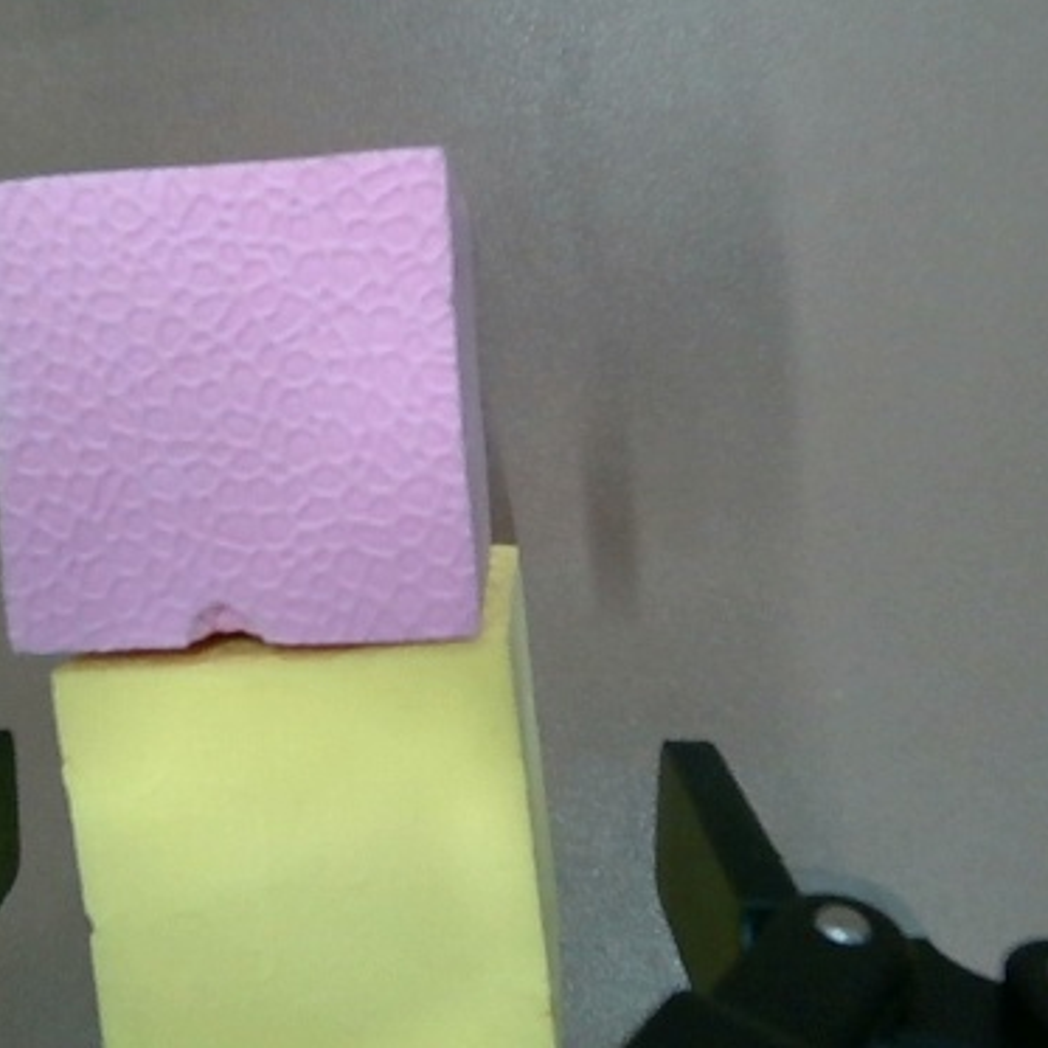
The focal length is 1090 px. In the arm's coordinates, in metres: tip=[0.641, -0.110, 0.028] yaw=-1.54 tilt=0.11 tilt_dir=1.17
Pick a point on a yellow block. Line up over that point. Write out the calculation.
Yellow block: at (316, 844)
Going straight down, the gripper lands at: (339, 797)
Offset right in the picture ≈ 0.001 m
Offset up in the picture ≈ 0.005 m (measured in the arm's xy plane; from this camera angle, the point appears below the landing spot)
Picture right, in the arm's axes = (cos(yaw), sin(yaw)) = (cos(-1.54), sin(-1.54)) = (0.031, -1.000)
Picture up, in the arm's axes = (-sin(yaw), cos(yaw)) = (1.000, 0.031)
Move = offset right × picture right + offset up × picture up = 0.001 × (0.031, -1.000) + 0.005 × (1.000, 0.031) = (0.005, -0.001) m
Target = tip + move = (0.641, -0.110) + (0.005, -0.001) = (0.646, -0.111) m
Length of the move = √(0.005² + (-0.001)²) = 0.005 m
Lined up to begin with (within 0.02 m)? 0.005 < 0.02, so yes
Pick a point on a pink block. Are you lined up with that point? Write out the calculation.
Pink block: at (234, 386)
Going straight down, the gripper lands at: (339, 797)
Offset right in the picture ≈ -0.007 m
Offset up in the picture ≈ 0.063 m
Picture right, in the arm's axes = (cos(yaw), sin(yaw)) = (cos(-1.54), sin(-1.54)) = (0.031, -1.000)
Picture up, in the arm's axes = (-sin(yaw), cos(yaw)) = (1.000, 0.031)
Move = offset right × picture right + offset up × picture up = -0.007 × (0.031, -1.000) + 0.063 × (1.000, 0.031) = (0.063, 0.009) m
Target = tip + move = (0.641, -0.110) + (0.063, 0.009) = (0.704, -0.101) m
Length of the move = √(0.063² + 0.009²) = 0.064 m
Lined up (within 0.02 m)? 0.064 ≥ 0.02, so no
